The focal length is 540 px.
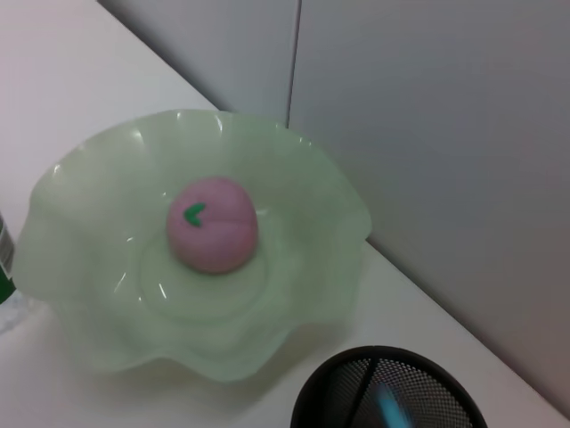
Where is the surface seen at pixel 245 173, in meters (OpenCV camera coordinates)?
(-0.035, -0.032, 0.409)

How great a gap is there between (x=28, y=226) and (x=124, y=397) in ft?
0.396

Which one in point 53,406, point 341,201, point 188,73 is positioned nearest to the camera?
point 53,406

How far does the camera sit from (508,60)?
0.255 metres

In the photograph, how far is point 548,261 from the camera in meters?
0.288

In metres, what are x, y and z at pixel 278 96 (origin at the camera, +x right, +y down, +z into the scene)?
(-0.010, -0.094, 0.429)

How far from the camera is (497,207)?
0.299m

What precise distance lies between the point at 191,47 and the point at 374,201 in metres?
0.251

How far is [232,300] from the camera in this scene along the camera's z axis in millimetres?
367

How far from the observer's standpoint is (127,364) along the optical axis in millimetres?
286

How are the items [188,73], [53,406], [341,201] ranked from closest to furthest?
[53,406], [341,201], [188,73]

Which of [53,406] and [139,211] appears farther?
[139,211]

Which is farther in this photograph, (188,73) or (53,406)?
(188,73)

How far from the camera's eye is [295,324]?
0.323 m

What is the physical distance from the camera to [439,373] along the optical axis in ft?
0.776

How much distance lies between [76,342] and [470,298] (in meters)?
0.240

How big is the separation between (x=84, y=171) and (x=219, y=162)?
95mm

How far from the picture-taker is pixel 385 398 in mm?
256

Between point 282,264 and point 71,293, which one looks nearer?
point 71,293

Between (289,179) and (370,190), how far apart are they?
0.061 meters

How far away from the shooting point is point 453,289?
1.181 ft

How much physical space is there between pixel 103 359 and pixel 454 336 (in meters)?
0.224

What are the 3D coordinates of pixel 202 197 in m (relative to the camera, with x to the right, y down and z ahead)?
(-0.060, -0.012, 0.364)
